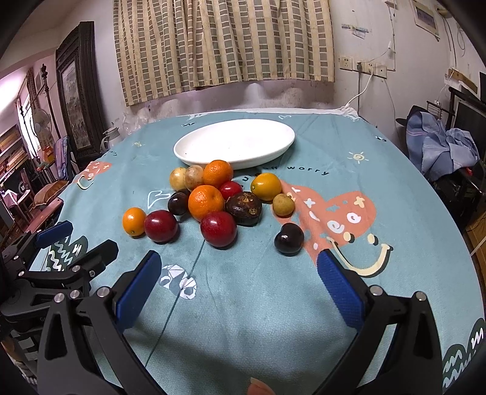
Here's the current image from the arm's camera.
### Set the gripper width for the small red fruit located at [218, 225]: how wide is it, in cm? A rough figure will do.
4 centimetres

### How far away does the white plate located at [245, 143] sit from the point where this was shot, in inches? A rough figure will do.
16 inches

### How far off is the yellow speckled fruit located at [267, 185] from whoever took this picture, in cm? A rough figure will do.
24 centimetres

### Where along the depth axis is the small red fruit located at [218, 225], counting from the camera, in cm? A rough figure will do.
19 centimetres

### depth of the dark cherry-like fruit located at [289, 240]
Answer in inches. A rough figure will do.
7 inches

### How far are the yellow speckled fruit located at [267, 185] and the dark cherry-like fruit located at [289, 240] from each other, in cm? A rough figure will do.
9 centimetres

